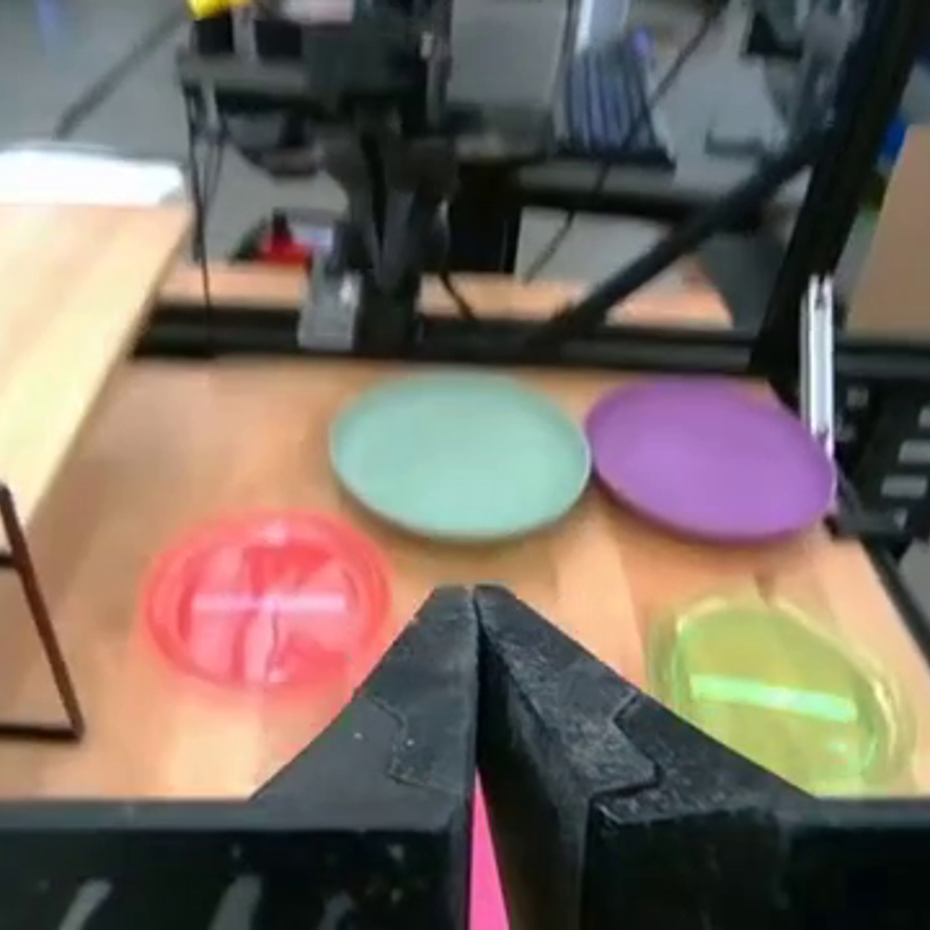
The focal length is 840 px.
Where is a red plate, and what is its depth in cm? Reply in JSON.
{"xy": [264, 605], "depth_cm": 54.3}
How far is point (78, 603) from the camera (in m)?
0.537
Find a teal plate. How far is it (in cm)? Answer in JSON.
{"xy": [458, 453], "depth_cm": 66.2}
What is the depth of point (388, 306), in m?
0.749
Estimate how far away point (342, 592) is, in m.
0.554
